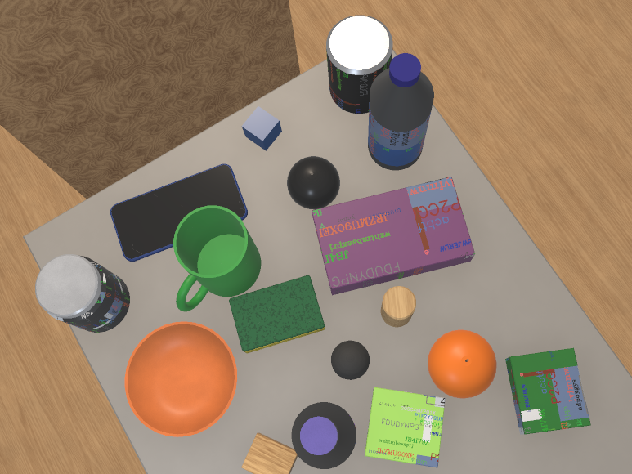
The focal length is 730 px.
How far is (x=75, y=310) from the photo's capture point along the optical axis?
0.747 meters

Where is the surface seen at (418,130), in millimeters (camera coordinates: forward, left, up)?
(777, -109, 114)

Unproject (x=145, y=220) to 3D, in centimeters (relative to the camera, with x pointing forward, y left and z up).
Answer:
(87.4, 20.3, 2.0)

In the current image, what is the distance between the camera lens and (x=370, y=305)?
0.841m

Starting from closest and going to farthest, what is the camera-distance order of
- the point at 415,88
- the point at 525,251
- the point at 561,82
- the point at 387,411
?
the point at 415,88, the point at 387,411, the point at 525,251, the point at 561,82

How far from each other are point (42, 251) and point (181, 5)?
49.7 centimetres

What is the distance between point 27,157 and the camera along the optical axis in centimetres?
176.7

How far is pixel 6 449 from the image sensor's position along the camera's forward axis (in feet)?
5.217

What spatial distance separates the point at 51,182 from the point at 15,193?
0.285 ft

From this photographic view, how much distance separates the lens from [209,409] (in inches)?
31.92

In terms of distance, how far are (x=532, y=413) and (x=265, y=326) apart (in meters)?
0.303

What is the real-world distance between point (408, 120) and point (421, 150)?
12.8 cm

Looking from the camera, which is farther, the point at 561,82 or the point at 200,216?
the point at 561,82

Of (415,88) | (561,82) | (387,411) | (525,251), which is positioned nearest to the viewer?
(415,88)

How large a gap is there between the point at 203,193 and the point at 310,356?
0.767 ft

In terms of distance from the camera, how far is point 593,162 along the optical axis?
1.685m

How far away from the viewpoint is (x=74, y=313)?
747 millimetres

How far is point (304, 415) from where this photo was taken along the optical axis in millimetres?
663

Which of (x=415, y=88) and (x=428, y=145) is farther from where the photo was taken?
(x=428, y=145)

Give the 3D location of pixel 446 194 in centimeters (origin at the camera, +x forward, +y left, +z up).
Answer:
(83.0, -14.9, 4.8)

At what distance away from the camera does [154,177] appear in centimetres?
89.6

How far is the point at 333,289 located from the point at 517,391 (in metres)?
0.226
